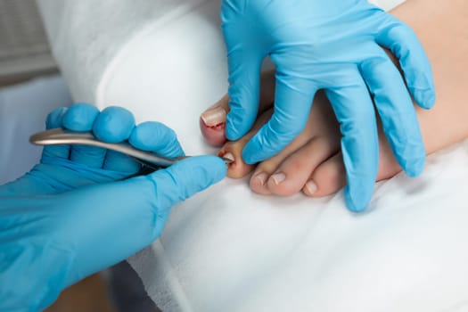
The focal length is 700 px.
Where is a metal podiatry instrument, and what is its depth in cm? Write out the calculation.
Position in the image: (94, 141)
Edges: (31, 135), (229, 162)
Span in pixels = √((229 - 31)² + (162 - 135)²) = 200 px
Real span ≈ 11.5 cm
Distance = focal length × real span / span in pixels = 700 × 11.5 / 200 = 40.2 cm
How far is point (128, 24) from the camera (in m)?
0.531
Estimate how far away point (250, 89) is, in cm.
46.3
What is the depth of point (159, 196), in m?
0.427
